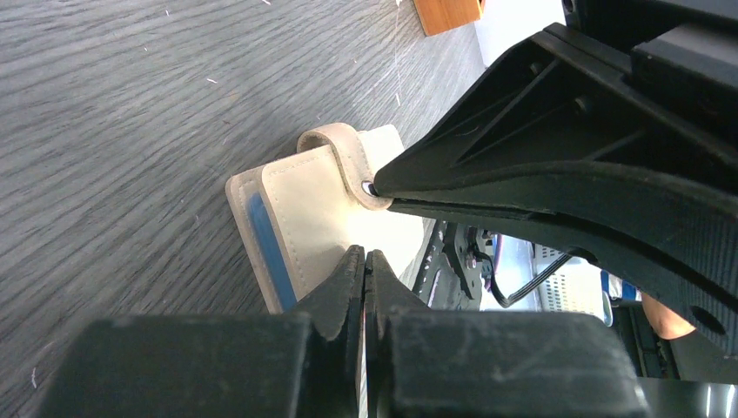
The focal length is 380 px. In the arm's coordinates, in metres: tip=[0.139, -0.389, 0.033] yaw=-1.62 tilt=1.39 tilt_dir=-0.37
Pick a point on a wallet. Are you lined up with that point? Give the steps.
Wallet: pixel (308, 208)
Where the gripper would land, going straight down: (362, 256)
Error right in the picture: about -0.032 m
Error up in the picture: about 0.011 m
Picture right, in the arm's axes = (cos(yaw), sin(yaw)) = (cos(-1.62), sin(-1.62)) = (-0.049, -0.999)
Picture up, in the arm's axes = (-sin(yaw), cos(yaw)) = (0.999, -0.049)
Move = error right * picture right + error up * picture up = -0.032 * (-0.049, -0.999) + 0.011 * (0.999, -0.049) = (0.013, 0.031) m
New position = tip + move = (0.139, -0.389) + (0.013, 0.031) = (0.152, -0.358) m
Length of the move = sqrt(0.013^2 + 0.031^2) = 0.034 m
Lined up (within 0.02 m)? 0.034 >= 0.02, so no
